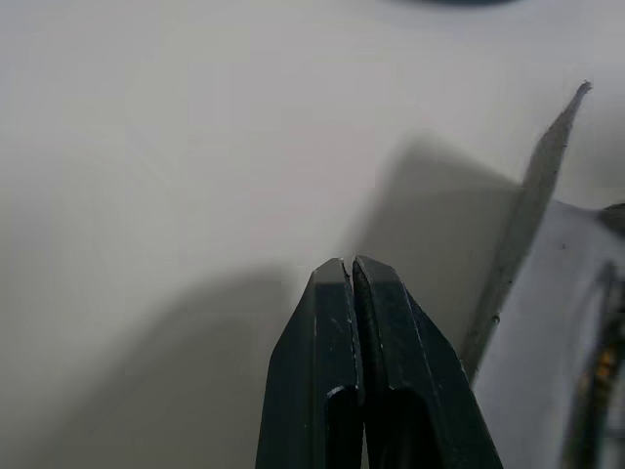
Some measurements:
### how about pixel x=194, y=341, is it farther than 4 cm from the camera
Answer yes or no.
yes

